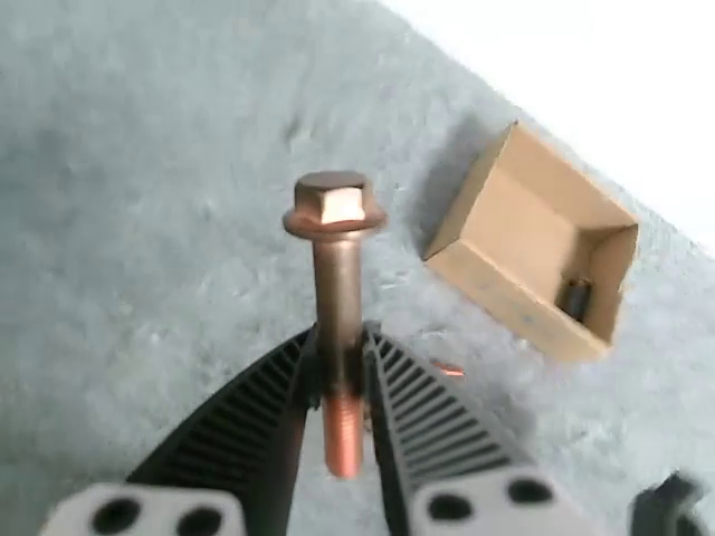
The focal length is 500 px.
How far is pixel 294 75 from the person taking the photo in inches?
16.47

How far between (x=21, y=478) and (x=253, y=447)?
244 millimetres

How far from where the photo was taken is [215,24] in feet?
1.33

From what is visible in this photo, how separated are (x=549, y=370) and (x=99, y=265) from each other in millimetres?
340

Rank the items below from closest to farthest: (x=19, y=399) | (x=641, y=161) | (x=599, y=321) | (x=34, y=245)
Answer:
1. (x=19, y=399)
2. (x=34, y=245)
3. (x=599, y=321)
4. (x=641, y=161)

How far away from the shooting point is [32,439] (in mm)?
268

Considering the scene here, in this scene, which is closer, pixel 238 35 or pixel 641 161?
pixel 238 35

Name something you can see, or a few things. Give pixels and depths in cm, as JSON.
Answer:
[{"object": "bolt", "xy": [334, 240], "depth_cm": 10.5}]

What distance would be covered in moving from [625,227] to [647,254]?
0.07m

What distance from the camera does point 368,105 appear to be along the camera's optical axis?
0.44 metres

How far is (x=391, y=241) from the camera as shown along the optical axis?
0.40 meters

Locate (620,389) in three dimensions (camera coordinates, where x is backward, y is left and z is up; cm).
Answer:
(-42.9, -22.3, -10.2)

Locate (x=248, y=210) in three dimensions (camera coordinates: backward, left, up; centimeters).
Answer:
(-36.1, 7.8, 4.2)

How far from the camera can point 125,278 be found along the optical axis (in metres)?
0.32

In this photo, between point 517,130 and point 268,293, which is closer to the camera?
point 268,293

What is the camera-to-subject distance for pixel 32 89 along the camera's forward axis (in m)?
0.33

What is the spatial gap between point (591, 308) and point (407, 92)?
0.25 meters

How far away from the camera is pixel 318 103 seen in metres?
0.42
